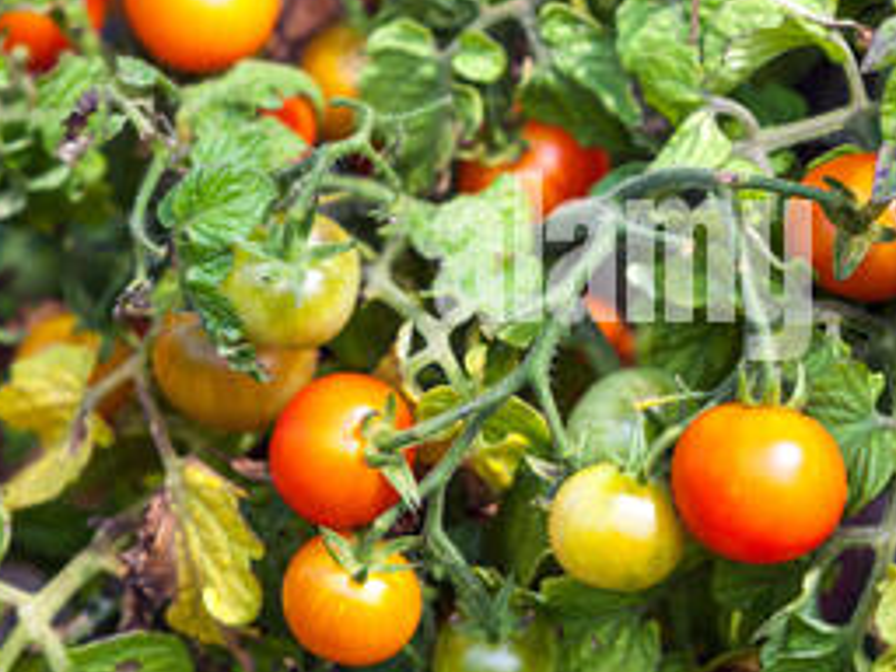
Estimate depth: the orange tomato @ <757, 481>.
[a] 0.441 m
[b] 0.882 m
[a]

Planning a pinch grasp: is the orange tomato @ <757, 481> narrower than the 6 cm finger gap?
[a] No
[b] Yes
[b]

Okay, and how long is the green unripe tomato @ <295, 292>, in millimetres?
25 mm

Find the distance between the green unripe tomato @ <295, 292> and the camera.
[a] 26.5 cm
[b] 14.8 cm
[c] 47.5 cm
[c]

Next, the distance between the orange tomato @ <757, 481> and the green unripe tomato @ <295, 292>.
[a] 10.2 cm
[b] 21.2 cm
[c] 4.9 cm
[a]

